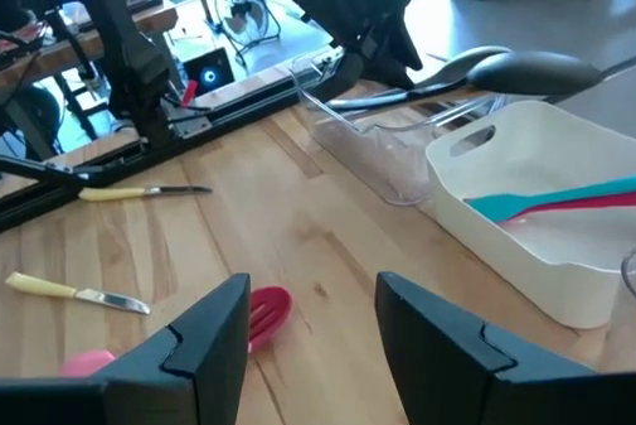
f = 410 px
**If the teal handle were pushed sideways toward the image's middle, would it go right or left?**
left

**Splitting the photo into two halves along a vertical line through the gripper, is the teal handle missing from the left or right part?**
left

